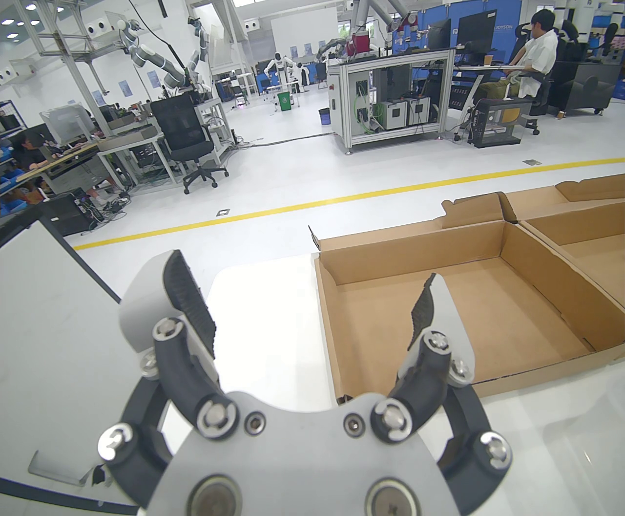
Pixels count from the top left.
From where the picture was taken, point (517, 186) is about 185.7 centimeters away.
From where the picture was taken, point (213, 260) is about 180.7 centimeters away.
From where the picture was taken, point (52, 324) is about 38.2 centimeters away.
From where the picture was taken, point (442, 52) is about 226.6 centimeters away.
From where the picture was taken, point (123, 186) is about 337.2 centimeters away.
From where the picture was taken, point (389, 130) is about 292.7 centimeters away.
